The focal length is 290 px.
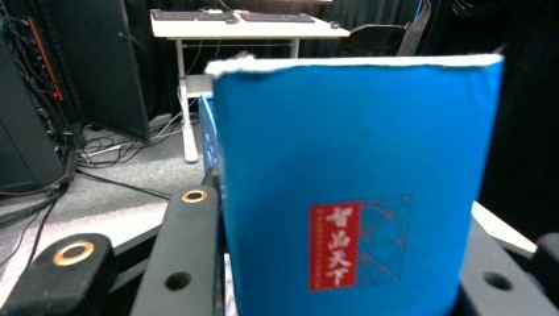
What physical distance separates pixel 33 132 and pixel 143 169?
520 millimetres

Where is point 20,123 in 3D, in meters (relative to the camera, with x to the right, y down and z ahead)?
(-1.084, -0.148, 1.187)

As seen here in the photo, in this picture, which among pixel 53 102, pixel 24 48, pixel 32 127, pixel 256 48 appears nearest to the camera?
pixel 32 127

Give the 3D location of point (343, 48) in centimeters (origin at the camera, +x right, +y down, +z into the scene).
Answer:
(39.9, -69.1, 178.5)

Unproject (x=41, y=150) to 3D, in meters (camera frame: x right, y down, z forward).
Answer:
(-1.073, -0.034, 1.279)

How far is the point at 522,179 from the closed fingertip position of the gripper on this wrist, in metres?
1.331

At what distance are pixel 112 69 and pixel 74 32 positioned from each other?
0.253m

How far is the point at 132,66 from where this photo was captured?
137.0 cm

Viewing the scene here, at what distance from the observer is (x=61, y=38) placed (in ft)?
4.858

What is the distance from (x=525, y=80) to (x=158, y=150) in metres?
1.822

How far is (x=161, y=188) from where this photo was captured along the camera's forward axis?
1.500 meters

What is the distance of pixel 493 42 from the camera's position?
110.1 cm

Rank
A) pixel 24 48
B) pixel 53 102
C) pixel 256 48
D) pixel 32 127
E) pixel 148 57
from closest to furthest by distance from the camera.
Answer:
pixel 32 127 → pixel 24 48 → pixel 53 102 → pixel 148 57 → pixel 256 48

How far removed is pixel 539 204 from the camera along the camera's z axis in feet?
3.353

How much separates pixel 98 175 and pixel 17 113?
0.476m

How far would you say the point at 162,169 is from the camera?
1638 mm

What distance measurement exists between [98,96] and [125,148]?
33.6 centimetres

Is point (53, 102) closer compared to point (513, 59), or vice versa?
point (513, 59)

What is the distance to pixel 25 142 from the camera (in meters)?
1.231

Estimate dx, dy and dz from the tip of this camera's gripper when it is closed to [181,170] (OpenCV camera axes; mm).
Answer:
(-567, 74, 1528)

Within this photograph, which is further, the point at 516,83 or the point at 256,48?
the point at 256,48

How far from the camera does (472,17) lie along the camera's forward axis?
110.8cm

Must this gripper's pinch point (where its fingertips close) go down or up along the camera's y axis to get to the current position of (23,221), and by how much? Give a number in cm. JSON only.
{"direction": "down", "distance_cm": 28.6}

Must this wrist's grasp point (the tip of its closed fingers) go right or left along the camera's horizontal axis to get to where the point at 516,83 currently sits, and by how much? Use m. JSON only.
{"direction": "right", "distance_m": 0.878}

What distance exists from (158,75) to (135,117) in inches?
17.56

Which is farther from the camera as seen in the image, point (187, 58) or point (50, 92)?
point (187, 58)

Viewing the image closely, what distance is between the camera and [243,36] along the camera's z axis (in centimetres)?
137.9
